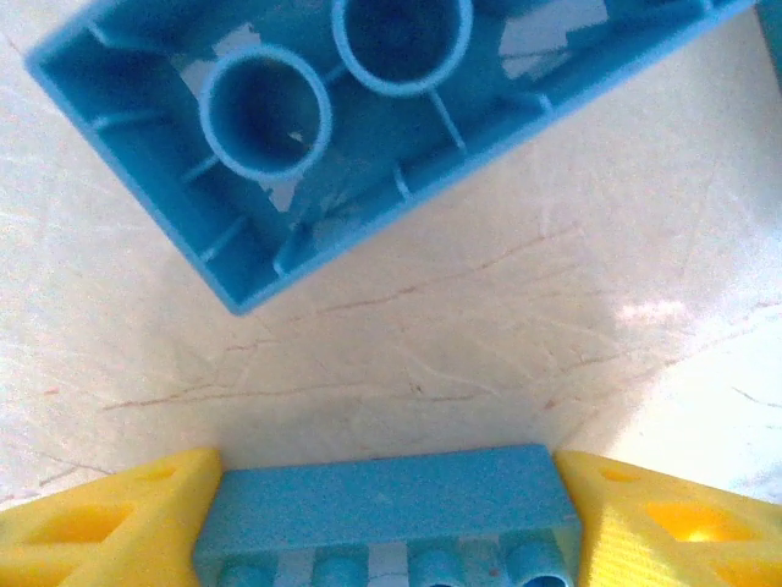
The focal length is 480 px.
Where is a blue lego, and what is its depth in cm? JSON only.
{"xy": [477, 519], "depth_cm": 7.7}
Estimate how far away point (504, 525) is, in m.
0.075
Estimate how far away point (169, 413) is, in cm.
8.9
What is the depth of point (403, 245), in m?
0.076
